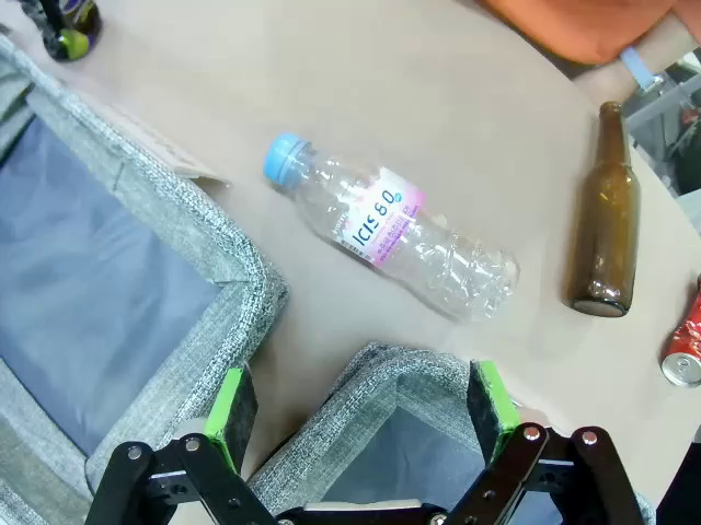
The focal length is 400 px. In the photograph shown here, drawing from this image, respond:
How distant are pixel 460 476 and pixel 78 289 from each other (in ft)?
0.977

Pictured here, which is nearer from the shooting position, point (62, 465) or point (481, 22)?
point (62, 465)

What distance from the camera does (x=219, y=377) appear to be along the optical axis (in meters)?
0.151

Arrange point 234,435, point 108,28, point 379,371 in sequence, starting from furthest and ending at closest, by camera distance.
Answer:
point 108,28 → point 379,371 → point 234,435

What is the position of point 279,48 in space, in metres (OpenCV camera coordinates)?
(-0.057, -0.177, 0.279)

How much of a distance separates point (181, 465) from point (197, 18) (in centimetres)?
33.7

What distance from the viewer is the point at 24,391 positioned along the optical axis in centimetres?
20.9

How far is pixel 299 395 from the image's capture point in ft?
0.817

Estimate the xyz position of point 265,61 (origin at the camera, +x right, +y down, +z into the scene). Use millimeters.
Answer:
(-67, -163, 276)

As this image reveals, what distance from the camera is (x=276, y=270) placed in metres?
0.250

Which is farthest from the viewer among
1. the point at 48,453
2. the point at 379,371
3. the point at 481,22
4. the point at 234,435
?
the point at 481,22

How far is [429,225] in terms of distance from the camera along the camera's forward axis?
25.8 centimetres

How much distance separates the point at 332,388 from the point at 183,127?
21.3 cm

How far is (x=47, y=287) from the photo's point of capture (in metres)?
0.224

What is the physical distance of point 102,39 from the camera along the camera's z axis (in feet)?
0.849

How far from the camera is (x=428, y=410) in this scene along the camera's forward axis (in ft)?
0.811

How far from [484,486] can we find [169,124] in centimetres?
29.2

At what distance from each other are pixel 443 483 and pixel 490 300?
0.445ft

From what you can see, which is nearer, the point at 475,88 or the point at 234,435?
the point at 234,435

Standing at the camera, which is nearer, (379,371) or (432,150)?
(379,371)

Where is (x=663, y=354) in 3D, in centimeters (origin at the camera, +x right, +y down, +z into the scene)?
(30.7, 8.3, 29.8)

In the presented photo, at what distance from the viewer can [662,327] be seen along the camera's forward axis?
0.987 feet

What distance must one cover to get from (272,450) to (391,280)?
0.460 feet
